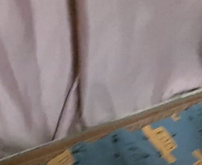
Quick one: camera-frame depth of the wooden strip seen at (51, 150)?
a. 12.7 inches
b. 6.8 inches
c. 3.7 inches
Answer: a. 12.7 inches
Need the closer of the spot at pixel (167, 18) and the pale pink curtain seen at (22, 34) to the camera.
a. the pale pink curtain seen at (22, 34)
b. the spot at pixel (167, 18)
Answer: a. the pale pink curtain seen at (22, 34)
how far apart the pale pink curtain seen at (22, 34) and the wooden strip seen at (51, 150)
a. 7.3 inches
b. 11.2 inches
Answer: a. 7.3 inches
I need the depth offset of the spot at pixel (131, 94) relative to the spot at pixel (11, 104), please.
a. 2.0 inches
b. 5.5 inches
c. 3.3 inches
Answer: c. 3.3 inches
